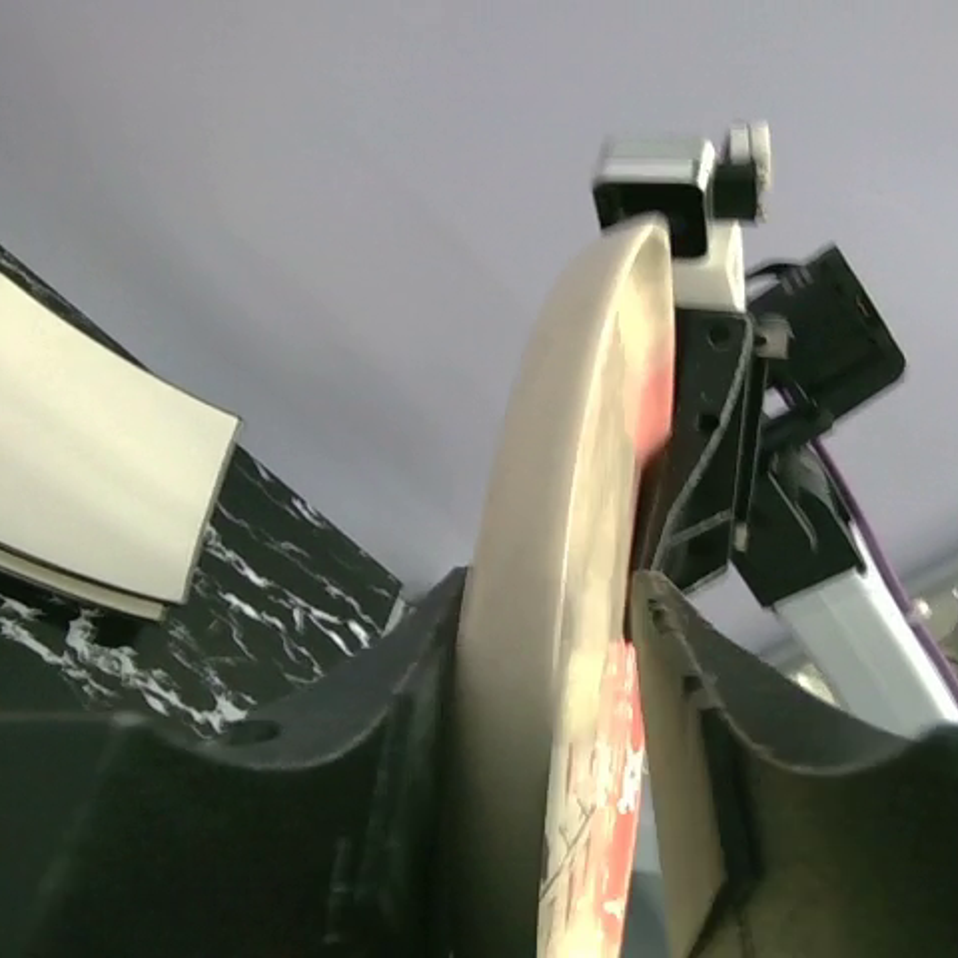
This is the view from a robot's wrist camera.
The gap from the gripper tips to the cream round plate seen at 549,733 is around 4.8 cm.
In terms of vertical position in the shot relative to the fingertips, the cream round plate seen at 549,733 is further down.
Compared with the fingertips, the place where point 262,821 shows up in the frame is lower.
